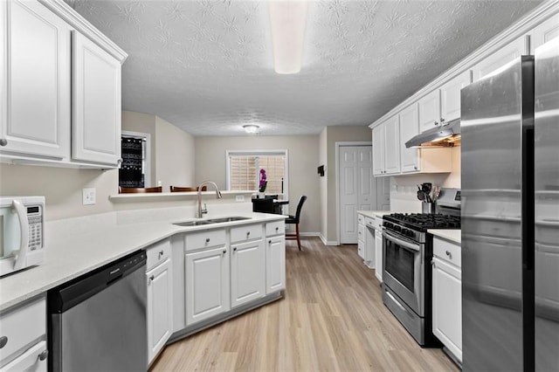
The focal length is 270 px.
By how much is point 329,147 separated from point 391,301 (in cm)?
362

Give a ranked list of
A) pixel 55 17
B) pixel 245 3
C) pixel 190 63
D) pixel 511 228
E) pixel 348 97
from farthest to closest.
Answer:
pixel 348 97 → pixel 190 63 → pixel 245 3 → pixel 55 17 → pixel 511 228

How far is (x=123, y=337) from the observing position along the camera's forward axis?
1.40m

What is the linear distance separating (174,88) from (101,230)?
2.03 m

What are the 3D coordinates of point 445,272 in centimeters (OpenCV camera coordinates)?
(116, 61, 192)

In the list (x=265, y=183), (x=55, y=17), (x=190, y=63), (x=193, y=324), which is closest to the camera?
(x=55, y=17)

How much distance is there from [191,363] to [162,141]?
398cm

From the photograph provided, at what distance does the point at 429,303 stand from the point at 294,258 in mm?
2699

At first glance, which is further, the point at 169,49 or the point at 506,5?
the point at 169,49

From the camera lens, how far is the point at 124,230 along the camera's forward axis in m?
2.12

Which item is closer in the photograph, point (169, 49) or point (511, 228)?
point (511, 228)

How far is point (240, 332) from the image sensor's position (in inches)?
90.8

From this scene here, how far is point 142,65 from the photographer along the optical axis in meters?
2.75

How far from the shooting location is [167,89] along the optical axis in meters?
3.46

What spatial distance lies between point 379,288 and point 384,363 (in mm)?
1447

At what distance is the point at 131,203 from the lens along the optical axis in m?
2.46

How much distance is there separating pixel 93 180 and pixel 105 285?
1.18m

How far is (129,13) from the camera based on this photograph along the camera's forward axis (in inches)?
75.5

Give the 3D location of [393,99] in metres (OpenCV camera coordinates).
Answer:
(1.63, -1.24, 3.92)

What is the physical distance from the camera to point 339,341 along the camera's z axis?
216 cm

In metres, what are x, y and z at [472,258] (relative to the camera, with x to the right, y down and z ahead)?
(0.98, 0.37, 1.39)

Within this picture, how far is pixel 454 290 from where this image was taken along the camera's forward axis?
181cm

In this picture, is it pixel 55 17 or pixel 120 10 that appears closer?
pixel 55 17
